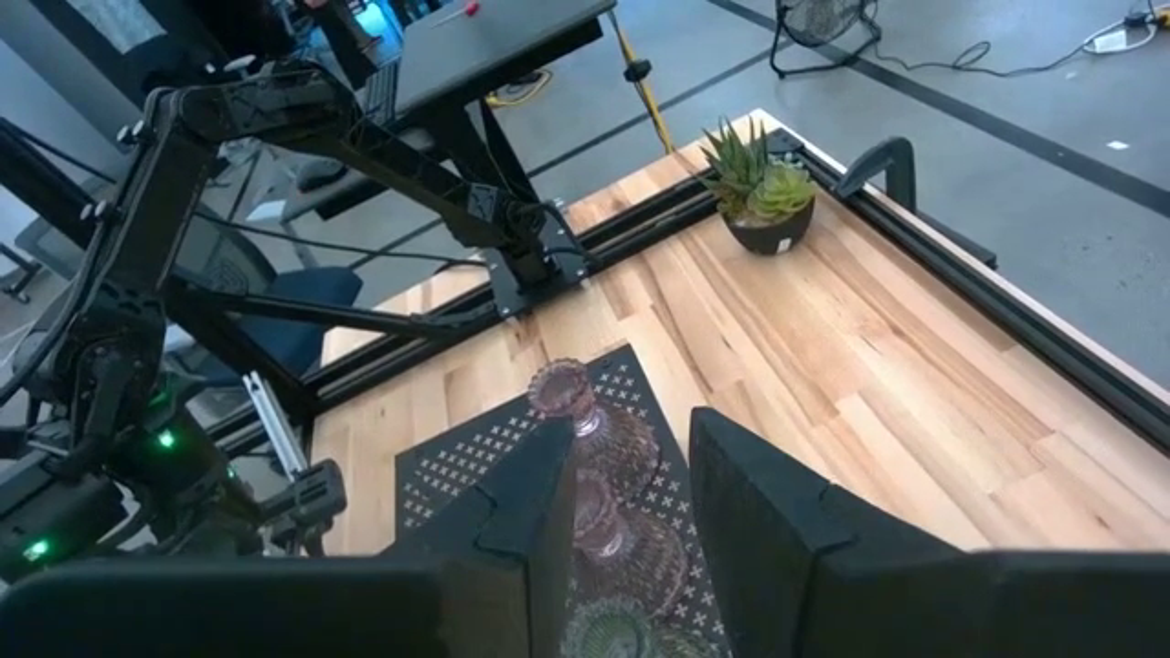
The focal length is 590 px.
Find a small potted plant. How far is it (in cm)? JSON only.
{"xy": [761, 185], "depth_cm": 64.1}
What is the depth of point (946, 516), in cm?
43.0
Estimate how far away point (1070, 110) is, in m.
1.84
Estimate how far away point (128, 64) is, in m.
4.03
